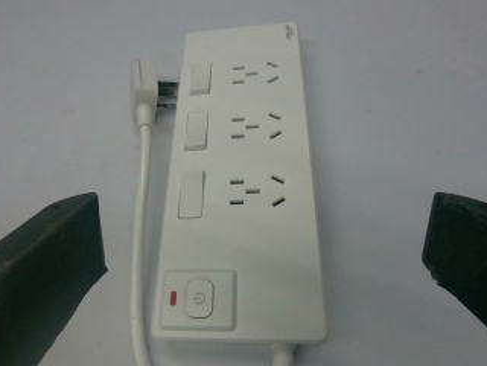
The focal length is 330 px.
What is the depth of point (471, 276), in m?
0.077
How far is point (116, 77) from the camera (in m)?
0.280
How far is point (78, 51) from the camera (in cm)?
30.2
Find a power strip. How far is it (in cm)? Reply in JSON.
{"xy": [239, 287], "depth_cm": 16.5}
